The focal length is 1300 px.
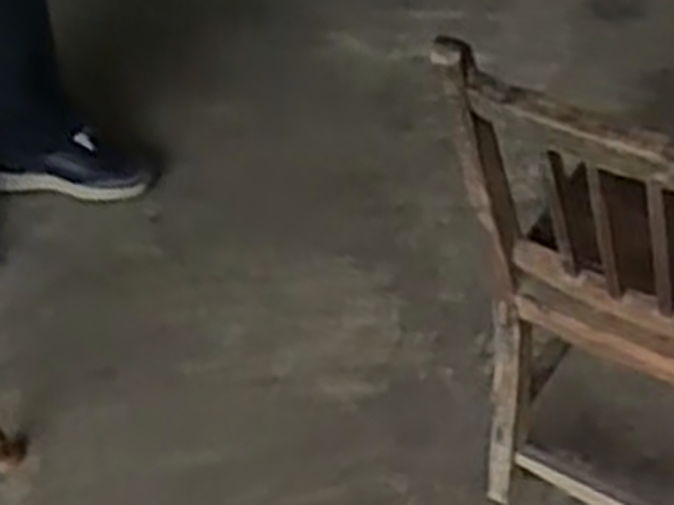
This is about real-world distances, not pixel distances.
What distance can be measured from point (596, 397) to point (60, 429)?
2.368 feet

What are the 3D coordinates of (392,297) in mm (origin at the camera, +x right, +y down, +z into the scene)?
(84, 68, 1964)

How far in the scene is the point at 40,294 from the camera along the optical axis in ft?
6.695

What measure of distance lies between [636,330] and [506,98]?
1.109 ft

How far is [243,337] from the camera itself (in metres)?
1.903

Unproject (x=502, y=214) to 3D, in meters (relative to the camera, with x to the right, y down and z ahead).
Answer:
(0.165, -0.038, 1.291)

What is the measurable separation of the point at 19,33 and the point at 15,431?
609 mm

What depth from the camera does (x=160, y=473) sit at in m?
1.707

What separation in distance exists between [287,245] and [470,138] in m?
0.930

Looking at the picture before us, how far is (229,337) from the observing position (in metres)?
1.915

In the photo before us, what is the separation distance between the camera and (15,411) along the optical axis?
1.780 m

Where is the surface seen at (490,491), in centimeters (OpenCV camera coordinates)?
(19.4, 30.3, 163.6)

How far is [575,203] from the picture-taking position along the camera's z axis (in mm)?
1365

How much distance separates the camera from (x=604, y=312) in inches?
52.37

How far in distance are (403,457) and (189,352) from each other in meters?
0.384

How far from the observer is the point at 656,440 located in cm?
173.4

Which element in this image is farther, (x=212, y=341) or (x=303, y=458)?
(x=212, y=341)

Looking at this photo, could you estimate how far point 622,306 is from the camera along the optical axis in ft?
4.273

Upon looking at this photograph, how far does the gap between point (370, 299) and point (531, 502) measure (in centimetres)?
47.4
